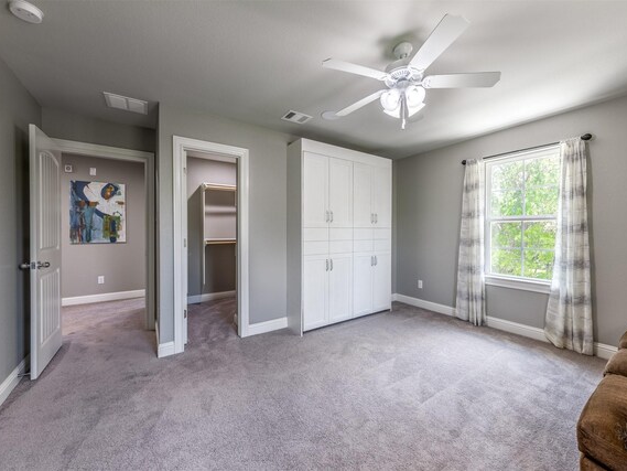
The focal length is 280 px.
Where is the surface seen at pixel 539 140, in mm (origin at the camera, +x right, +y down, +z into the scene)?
(2506, -1049, 2964)

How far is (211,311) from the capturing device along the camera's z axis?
13.6ft

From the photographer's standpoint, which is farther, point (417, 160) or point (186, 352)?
point (417, 160)

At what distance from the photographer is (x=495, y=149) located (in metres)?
3.36

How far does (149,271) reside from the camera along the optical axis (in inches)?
133

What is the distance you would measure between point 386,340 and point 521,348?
1.38 m

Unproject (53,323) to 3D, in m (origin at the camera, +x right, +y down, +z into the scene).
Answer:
(-2.41, 0.82, 2.70)

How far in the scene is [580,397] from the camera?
1.95 meters

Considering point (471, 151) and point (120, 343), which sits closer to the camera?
point (120, 343)

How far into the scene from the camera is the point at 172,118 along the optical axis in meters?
2.81

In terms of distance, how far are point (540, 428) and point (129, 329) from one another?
4.04 metres

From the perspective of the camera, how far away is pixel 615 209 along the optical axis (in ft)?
8.07

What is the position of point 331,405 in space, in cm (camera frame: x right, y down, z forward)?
(13, 119, 195)

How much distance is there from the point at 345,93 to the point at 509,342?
10.1 feet

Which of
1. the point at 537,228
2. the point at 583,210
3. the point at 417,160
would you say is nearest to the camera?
the point at 583,210

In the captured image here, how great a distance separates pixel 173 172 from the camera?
2806mm

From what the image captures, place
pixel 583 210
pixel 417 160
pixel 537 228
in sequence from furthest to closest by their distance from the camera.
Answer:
pixel 417 160 > pixel 537 228 > pixel 583 210

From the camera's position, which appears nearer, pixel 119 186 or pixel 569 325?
pixel 569 325

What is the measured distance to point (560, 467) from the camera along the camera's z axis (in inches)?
54.9

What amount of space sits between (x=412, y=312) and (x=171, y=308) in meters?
3.17

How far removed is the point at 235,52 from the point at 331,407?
2551mm

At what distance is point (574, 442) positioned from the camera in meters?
1.55

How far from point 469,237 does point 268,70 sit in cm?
305
